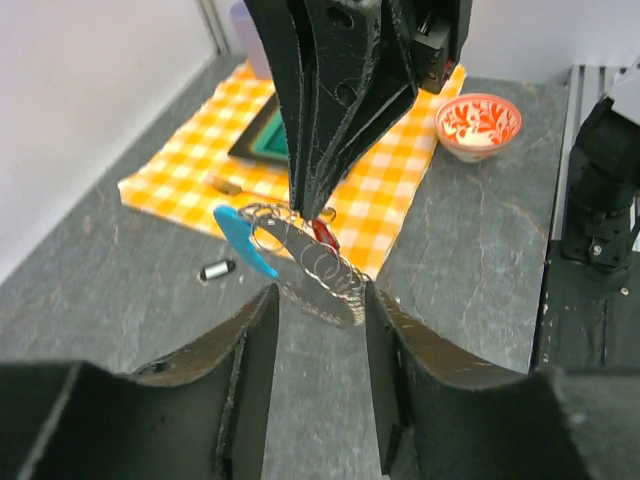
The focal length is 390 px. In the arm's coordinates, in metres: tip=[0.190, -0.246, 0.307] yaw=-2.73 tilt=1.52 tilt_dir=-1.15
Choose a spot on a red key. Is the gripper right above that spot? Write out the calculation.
Red key: pixel (322, 232)
Where the gripper would land: (375, 437)
Error right in the image ≈ -0.006 m
Error up in the image ≈ 0.055 m
Image right, in the arm's axes = (cos(yaw), sin(yaw)) = (cos(-2.73), sin(-2.73)) = (-0.916, -0.400)
Image up, in the arm's axes = (-sin(yaw), cos(yaw)) = (0.400, -0.916)
Move = error right × image right + error up × image up = -0.006 × (-0.916, -0.400) + 0.055 × (0.400, -0.916) = (0.027, -0.048) m
Goal = tip + move = (0.190, -0.246) + (0.027, -0.048) = (0.217, -0.294) m
Length of the move = √(0.027² + (-0.048)²) = 0.055 m
Lined up (within 0.02 m)? 0.055 ≥ 0.02, so no
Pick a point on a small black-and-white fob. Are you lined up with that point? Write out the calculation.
Small black-and-white fob: pixel (217, 270)
Where the gripper would land: (375, 437)
Error right in the image ≈ -0.193 m
Error up in the image ≈ 0.207 m
Image right, in the arm's axes = (cos(yaw), sin(yaw)) = (cos(-2.73), sin(-2.73)) = (-0.916, -0.400)
Image up, in the arm's axes = (-sin(yaw), cos(yaw)) = (0.400, -0.916)
Move = error right × image right + error up × image up = -0.193 × (-0.916, -0.400) + 0.207 × (0.400, -0.916) = (0.260, -0.112) m
Goal = tip + move = (0.190, -0.246) + (0.260, -0.112) = (0.450, -0.358) m
Length of the move = √(0.260² + (-0.112)²) = 0.283 m
Lined up (within 0.02 m)? 0.283 ≥ 0.02, so no
